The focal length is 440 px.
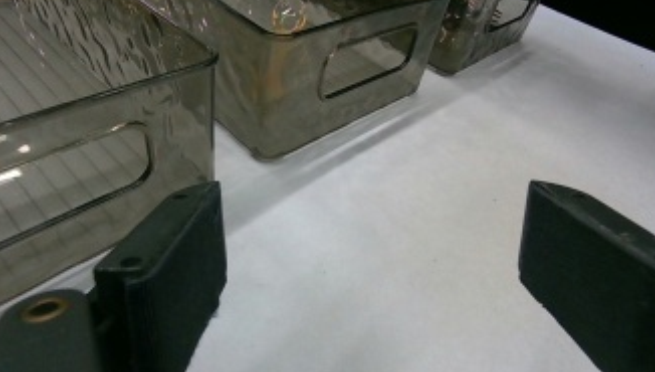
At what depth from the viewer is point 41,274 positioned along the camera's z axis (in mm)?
168

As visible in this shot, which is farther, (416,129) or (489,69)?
(489,69)

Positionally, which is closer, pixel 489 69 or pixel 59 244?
pixel 59 244

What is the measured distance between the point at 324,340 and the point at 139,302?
124 mm

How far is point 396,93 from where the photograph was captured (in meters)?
0.30

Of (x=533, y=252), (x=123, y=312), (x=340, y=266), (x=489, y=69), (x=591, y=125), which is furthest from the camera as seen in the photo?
(x=489, y=69)

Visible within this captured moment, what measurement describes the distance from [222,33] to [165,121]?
70 millimetres

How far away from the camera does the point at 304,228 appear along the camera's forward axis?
216mm

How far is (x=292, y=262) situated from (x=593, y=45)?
1.479 ft

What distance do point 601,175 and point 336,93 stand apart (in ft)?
0.63

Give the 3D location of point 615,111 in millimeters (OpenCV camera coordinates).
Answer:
(246, -64, 362)

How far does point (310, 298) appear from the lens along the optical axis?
0.19 m

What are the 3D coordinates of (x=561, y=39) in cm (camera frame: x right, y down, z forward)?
(25.3, -15.9, 45.9)

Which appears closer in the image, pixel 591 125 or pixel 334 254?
pixel 334 254

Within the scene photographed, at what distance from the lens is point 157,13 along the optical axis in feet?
0.63

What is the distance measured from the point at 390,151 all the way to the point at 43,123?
18.6cm

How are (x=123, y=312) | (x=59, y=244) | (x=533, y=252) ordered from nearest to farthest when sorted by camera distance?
(x=123, y=312) < (x=533, y=252) < (x=59, y=244)

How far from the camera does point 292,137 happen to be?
245 millimetres

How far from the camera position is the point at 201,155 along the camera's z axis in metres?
0.20

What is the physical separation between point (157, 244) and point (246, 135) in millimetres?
175

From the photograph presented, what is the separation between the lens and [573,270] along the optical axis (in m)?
0.08

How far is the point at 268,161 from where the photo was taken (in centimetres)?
24.6

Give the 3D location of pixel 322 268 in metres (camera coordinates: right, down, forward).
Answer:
(-0.002, 0.038, 0.201)
